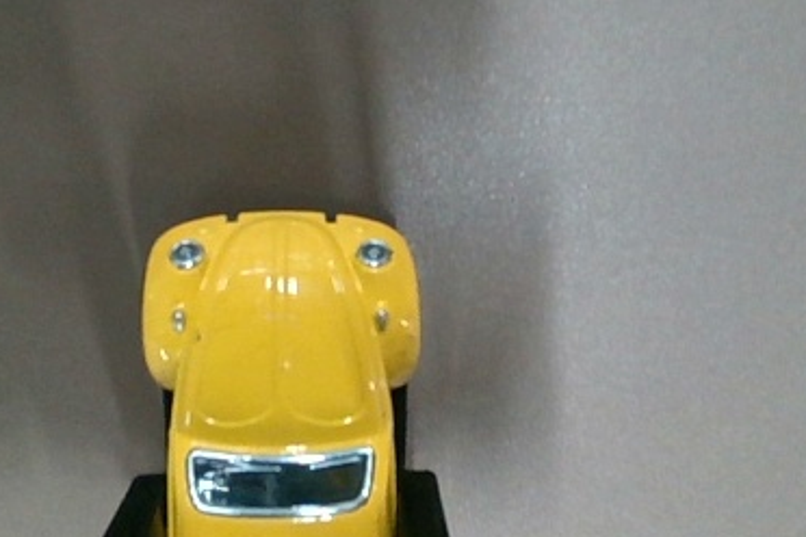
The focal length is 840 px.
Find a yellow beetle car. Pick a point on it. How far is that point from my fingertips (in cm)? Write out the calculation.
Where the fingertips would meet: pixel (285, 512), depth: about 16.4 cm
Yellow beetle car: pixel (280, 312), depth: about 12.8 cm
Forward = object depth - fingertip depth = 12.8 - 16.4 = -3.6 cm
Right of the fingertips: about 0.2 cm
Down from the fingertips: about -4.4 cm
Total distance = sqrt(forward^2 + right^2 + down^2) = sqrt((-3.6)^2 + 0.2^2 + (-4.4)^2) = 5.7 cm
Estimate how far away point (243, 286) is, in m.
0.130
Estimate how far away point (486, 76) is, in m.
0.145
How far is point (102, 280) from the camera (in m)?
0.153
